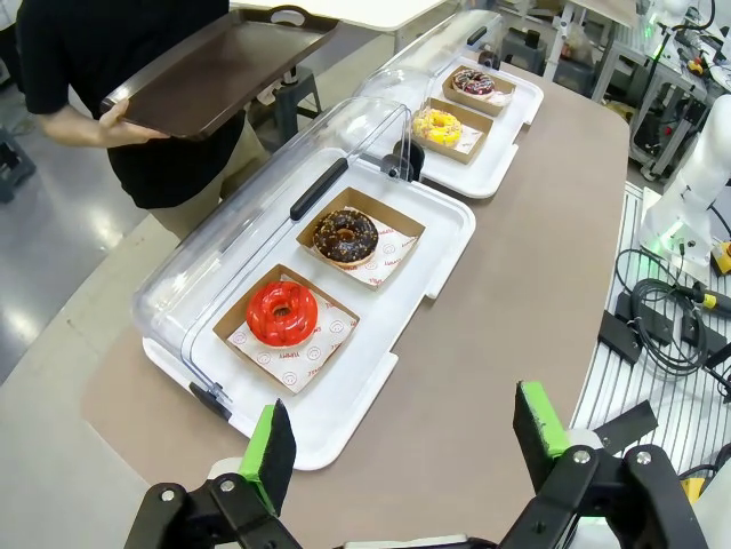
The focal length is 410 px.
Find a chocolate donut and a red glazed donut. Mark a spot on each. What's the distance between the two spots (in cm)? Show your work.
Chocolate donut: at (346, 235), depth ≈ 58.8 cm
Red glazed donut: at (282, 309), depth ≈ 51.9 cm
Difference in the image plane ≈ 12.8 cm
Depth difference = 58.8 - 51.9 = 6.9 cm
Total distance = √(difference in the image plane² + depth difference²) = √(12.8² + 6.9²) = 14.5 cm
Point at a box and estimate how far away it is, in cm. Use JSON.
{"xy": [504, 86], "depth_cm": 85.0}
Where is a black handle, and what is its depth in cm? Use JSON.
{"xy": [336, 170], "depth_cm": 42.0}
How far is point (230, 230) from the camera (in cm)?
39.1
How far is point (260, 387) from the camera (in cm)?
48.9
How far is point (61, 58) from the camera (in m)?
0.465
